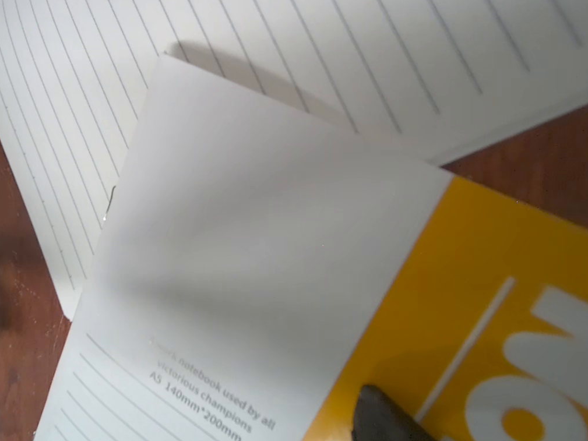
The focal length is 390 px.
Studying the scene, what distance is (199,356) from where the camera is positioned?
0.121 m

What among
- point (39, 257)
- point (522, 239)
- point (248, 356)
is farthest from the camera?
point (39, 257)

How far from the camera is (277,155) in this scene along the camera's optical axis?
0.350 ft

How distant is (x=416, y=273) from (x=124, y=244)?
0.284 feet

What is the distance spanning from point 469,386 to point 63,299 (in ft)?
0.427

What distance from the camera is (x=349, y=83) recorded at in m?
0.100

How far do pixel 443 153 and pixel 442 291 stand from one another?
0.028 m

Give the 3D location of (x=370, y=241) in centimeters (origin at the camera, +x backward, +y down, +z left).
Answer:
(-10.3, 0.4, -1.7)

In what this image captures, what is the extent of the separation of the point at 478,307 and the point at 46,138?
140 millimetres

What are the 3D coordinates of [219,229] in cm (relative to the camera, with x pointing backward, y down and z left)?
(-11.4, 0.2, 2.2)

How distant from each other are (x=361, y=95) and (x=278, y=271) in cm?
4.6

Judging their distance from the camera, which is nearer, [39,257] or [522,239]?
[522,239]

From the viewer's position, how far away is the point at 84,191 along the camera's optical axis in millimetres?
128

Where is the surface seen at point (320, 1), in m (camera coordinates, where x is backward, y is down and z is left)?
(-0.098, -0.050, -0.006)

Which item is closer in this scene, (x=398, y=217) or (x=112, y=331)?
(x=398, y=217)

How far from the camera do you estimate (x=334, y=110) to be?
101mm

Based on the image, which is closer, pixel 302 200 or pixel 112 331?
pixel 302 200

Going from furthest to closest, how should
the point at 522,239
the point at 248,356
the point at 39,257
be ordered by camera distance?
the point at 39,257 > the point at 248,356 > the point at 522,239

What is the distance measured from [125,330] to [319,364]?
6.6cm

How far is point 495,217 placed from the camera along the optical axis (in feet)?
0.314

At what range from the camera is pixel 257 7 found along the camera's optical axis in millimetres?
102

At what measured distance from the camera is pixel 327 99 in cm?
10.1

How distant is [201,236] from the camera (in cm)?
11.6
